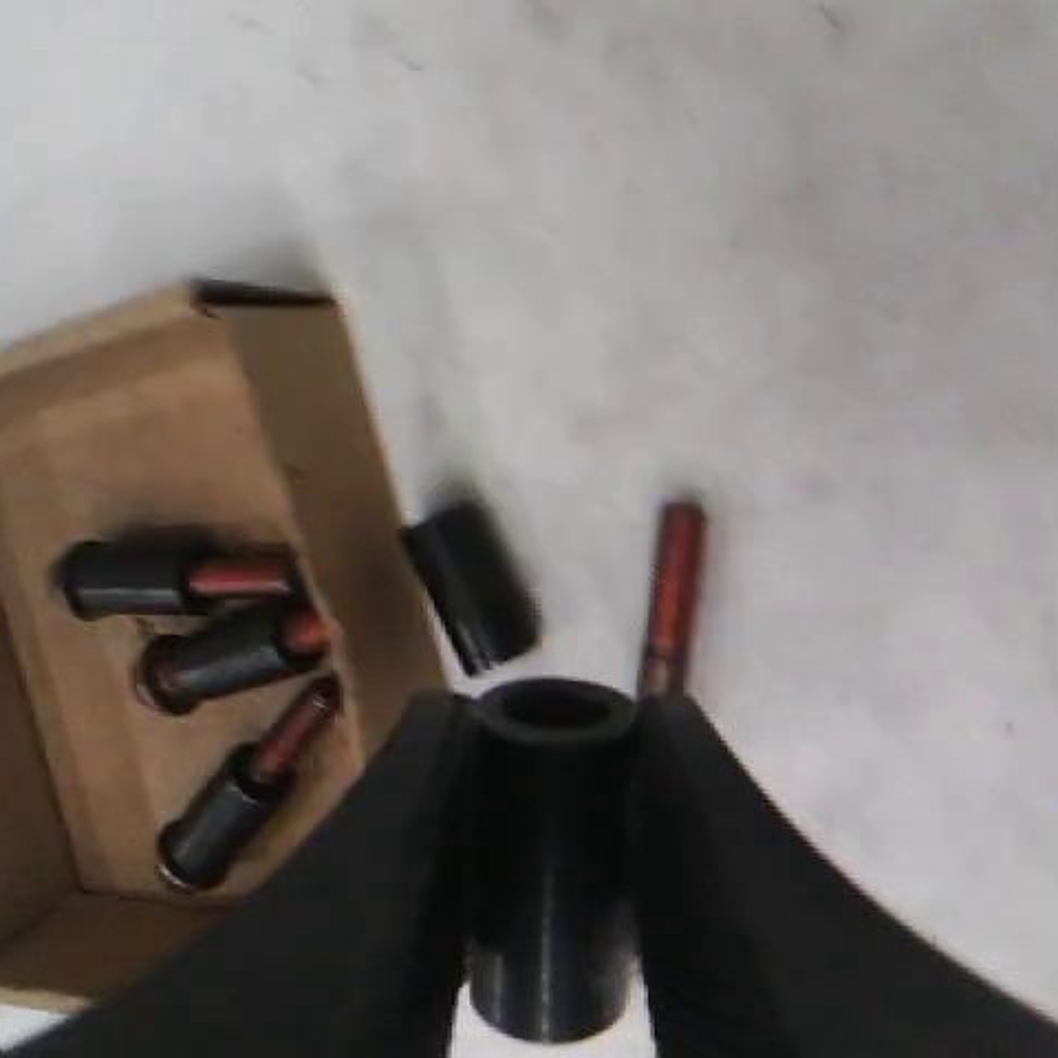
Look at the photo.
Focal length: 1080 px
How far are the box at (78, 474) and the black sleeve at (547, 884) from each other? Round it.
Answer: ~9 inches
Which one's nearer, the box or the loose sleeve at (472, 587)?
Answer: the loose sleeve
